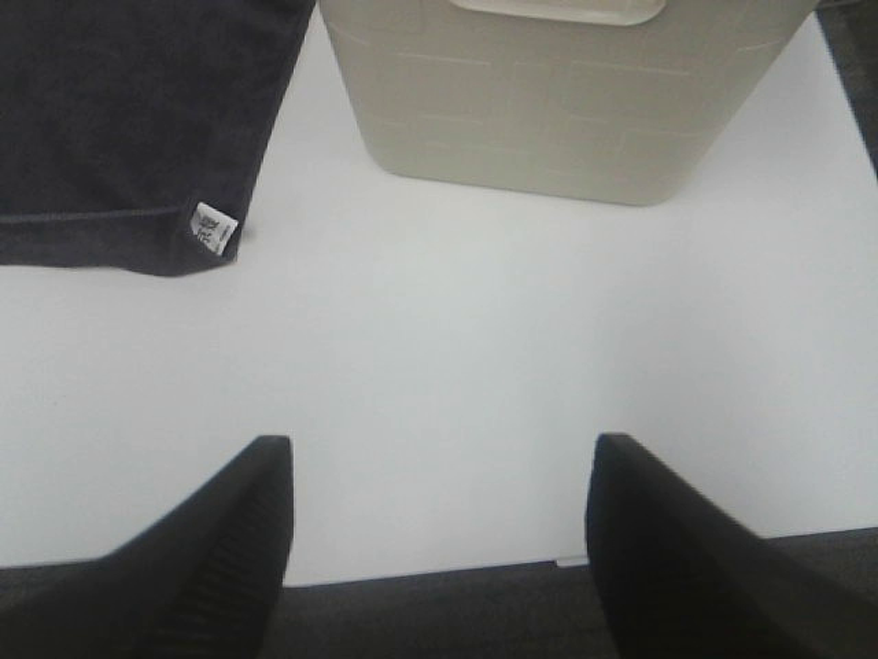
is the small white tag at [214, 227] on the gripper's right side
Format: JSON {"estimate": false}
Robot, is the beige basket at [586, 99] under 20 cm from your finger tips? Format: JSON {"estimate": false}
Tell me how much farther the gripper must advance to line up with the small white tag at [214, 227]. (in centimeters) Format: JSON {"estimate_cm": 32}
